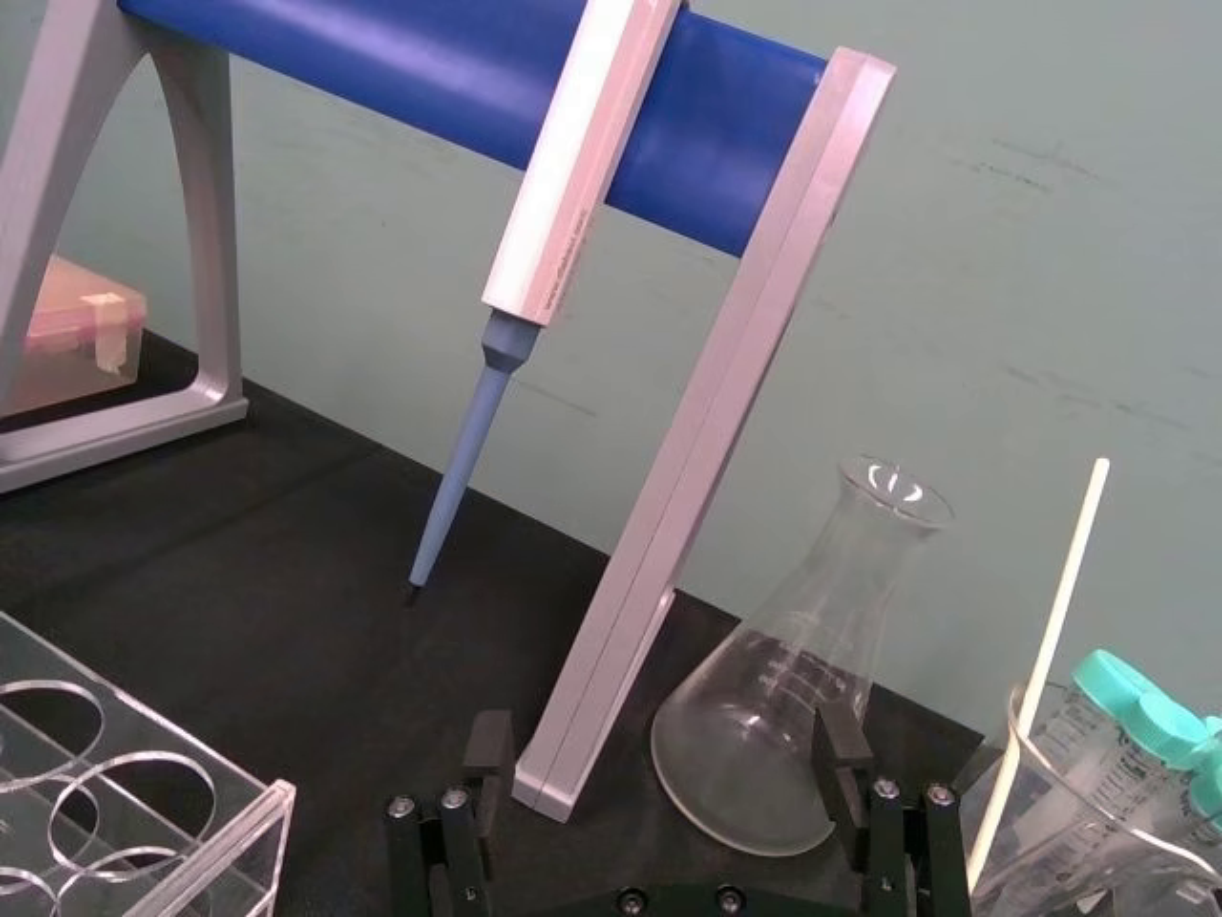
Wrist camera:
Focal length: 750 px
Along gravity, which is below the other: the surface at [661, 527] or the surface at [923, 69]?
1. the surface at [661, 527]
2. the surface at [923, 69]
1

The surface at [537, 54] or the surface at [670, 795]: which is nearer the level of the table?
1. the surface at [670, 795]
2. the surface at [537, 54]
1

